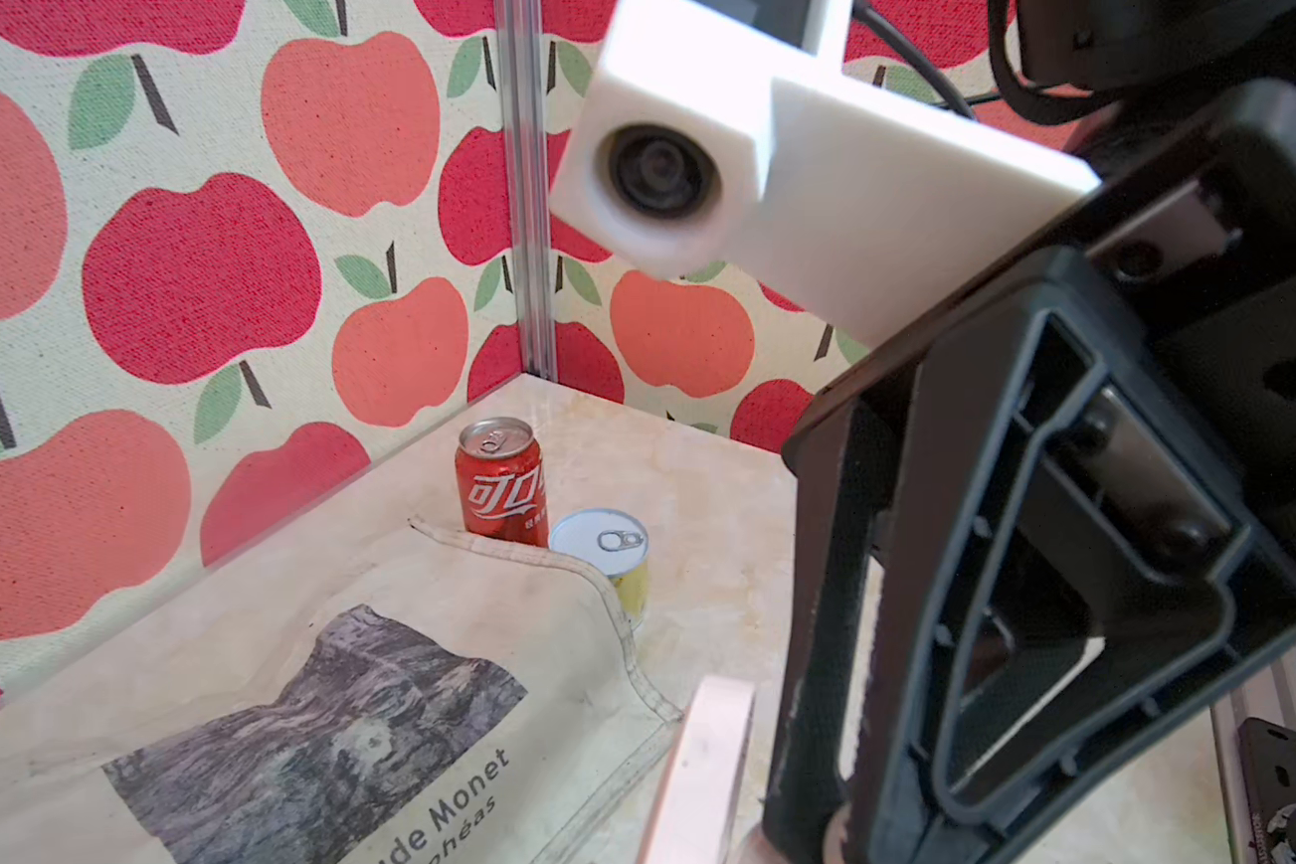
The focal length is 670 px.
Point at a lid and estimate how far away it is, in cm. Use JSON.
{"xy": [602, 536], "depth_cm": 49.4}
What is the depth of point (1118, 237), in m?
0.091
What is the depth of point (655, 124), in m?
0.091
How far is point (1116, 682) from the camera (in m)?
0.093
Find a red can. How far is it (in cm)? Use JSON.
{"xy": [496, 461], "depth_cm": 47.3}
